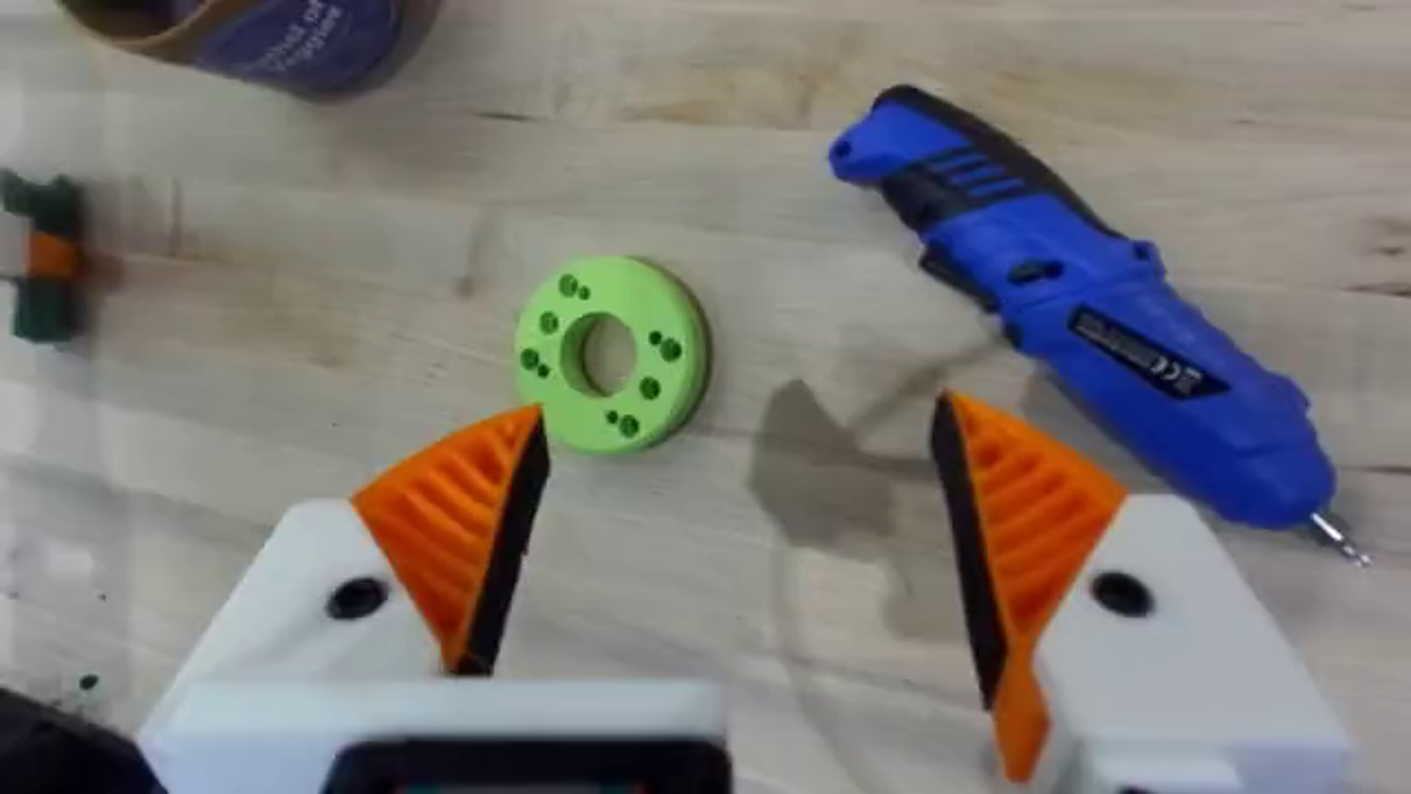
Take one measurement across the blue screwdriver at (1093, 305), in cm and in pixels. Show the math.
Physical span ≈ 19.7 cm
Edge pixels: (871, 111), (1323, 506)
Span in pixels = √((1323 − 871)² + (506 − 111)²) = 600 px
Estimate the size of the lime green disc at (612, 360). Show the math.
Physical span ≈ 8.5 cm
Edge pixels: (612, 256), (612, 451)
Span in pixels = 451 − 256 = 195 px
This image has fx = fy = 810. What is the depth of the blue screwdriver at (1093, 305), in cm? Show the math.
Depth = focal length × physical span / span in pixels = 810 × 19.7 / 600 = 26.6 cm
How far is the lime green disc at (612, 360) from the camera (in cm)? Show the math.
Depth = focal length × physical span / span in pixels = 810 × 8.5 / 195 = 35.3 cm
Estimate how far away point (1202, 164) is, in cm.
29.5
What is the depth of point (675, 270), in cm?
36.3
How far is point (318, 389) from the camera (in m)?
0.432
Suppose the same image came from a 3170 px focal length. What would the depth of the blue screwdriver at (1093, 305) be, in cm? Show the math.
Depth = focal length × physical span / span in pixels = 3170 × 19.7 / 600 = 104.1 cm
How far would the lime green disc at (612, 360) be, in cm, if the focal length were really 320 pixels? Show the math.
Depth = focal length × physical span / span in pixels = 320 × 8.5 / 195 = 13.9 cm
